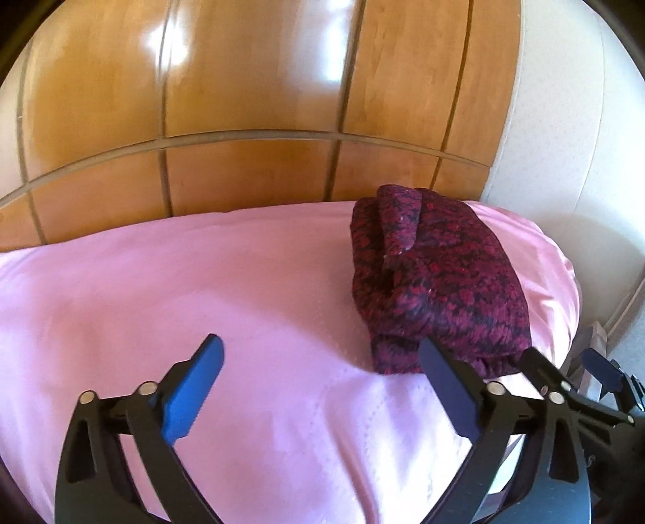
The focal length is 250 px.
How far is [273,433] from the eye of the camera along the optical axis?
0.166 m

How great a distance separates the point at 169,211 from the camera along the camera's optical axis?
46.4 centimetres

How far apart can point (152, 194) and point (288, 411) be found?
49.7cm

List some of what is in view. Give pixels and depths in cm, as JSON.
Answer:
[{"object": "wooden panel wall", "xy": [241, 100], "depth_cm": 39.1}]

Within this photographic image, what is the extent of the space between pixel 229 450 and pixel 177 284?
21.6 cm

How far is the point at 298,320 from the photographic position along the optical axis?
26.5 cm

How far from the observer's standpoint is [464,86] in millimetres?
523

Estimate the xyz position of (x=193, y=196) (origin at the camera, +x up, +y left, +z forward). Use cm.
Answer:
(15.8, 28.4, 47.5)

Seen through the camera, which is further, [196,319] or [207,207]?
[207,207]

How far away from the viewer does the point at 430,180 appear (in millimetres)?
716

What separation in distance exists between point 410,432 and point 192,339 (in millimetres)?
232

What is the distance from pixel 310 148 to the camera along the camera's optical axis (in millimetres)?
519

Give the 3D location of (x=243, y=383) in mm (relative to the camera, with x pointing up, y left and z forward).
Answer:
(-103, 71, 198)

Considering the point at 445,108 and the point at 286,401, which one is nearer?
the point at 286,401

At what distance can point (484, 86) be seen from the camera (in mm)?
537

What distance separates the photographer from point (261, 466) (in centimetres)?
14.2

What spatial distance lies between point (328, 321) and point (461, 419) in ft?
0.676

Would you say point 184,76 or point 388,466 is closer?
point 388,466
